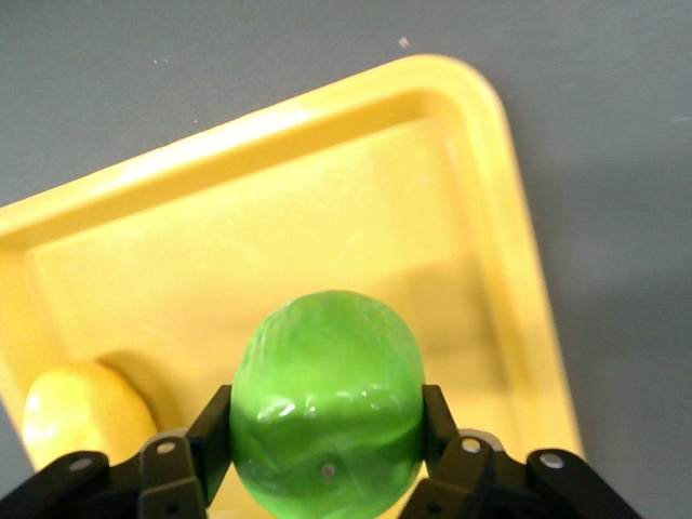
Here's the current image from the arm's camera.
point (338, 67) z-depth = 210 millimetres
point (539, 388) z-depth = 205 millimetres
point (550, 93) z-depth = 197 millimetres
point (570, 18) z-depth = 189 millimetres
